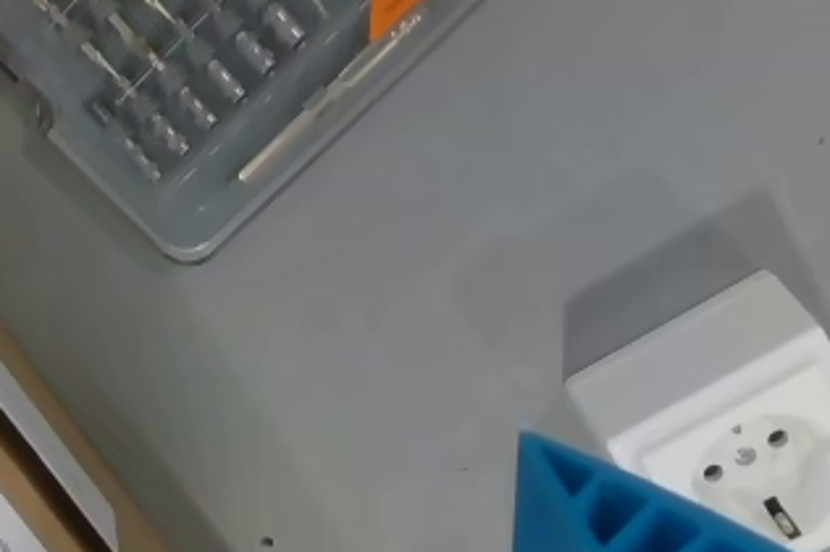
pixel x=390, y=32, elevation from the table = 21 mm
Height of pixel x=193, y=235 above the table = 17 mm
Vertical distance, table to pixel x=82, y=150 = 15 mm
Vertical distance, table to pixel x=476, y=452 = 0 mm
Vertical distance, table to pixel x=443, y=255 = 0 mm
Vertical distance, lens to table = 428 mm
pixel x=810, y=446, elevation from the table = 40 mm
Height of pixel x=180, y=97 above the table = 16 mm
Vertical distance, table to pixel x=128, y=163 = 16 mm
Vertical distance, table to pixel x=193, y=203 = 17 mm
